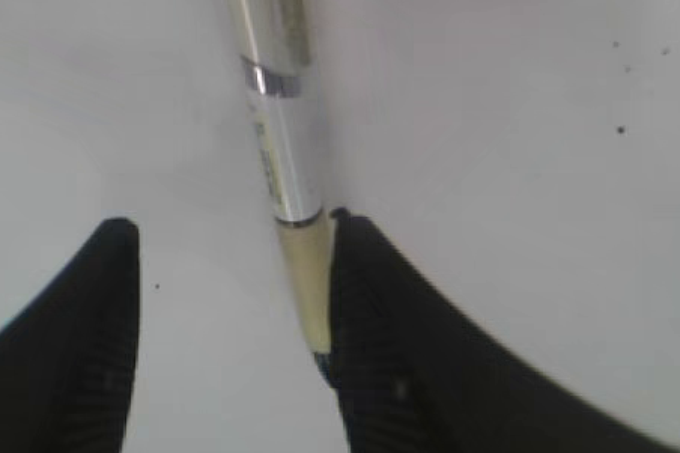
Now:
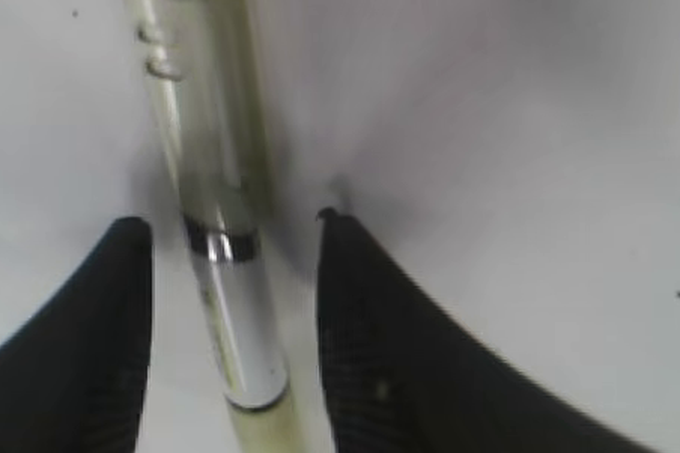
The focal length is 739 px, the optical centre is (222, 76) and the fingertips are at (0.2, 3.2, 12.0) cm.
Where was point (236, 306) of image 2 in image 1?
[283, 133]
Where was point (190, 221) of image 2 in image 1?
[246, 62]
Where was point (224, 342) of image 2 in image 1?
[275, 165]
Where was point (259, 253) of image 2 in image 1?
[299, 95]
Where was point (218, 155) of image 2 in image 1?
[270, 12]
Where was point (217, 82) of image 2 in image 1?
out of view
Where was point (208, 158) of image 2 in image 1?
[262, 13]
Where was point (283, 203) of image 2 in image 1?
[315, 61]
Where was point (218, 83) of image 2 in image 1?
out of view
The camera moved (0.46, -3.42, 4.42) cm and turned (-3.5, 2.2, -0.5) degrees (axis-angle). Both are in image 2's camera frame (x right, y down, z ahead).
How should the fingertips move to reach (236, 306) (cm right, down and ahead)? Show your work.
Same point in image 1: (283, 133)
Lens distortion: small
Without the rotation = (283, 133) rotated by (3.5, -2.2, 0.5) degrees = (254, 88)
Parallax in y = 88 - 306 = -218 px
Pixels from centre = 88 - 76 = 12 px
Depth = (focal length · move down - pixels from centre · move ahead) / parallax = (739 · (-3.42) - 12 · 4.42) / (-218) = (-2527.38 - 53.04) / (-218) = -2580.42 / (-218) = 11.8 cm
Right of the camera = (x - centre x) · depth / focal length = (236 - 222) · 11.8 / 739 = 0.2 cm
Down from the camera = (y - centre y) · depth / focal length = (306 - 76) · 11.8 / 739 = 3.7 cm
Offset = (right, down, depth) - fingertips = (0.2, 3.7, 11.8) - (0.2, 3.2, 12.0) = (0.0, 0.5, -0.2) cm
If I closed now, would that point be between the fingertips? yes
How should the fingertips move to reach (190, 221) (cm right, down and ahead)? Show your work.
Same point in image 1: (246, 62)
Lens distortion: small
Without the rotation = (246, 62) rotated by (3.5, -2.2, 0.5) degrees = (218, 17)
Parallax in y = 17 - 221 = -204 px
Pixels from centre = 17 - 76 = -59 px
Depth = (focal length · move down - pixels from centre · move ahead) / parallax = (739 · (-3.42) - (-59) · 4.42) / (-204) = (-2527.38 - (-260.78)) / (-204) = -2266.6 / (-204) = 11.1 cm
Right of the camera = (x - centre x) · depth / focal length = (190 - 222) · 11.1 / 739 = -0.5 cm
Down from the camera = (y - centre y) · depth / focal length = (221 - 76) · 11.1 / 739 = 2.2 cm
Offset = (right, down, depth) - fingertips = (-0.5, 2.2, 11.1) - (0.2, 3.2, 12.0) = (-0.7, -1.0, -0.9) cm
If I closed now, would that point be between the fingertips? maybe
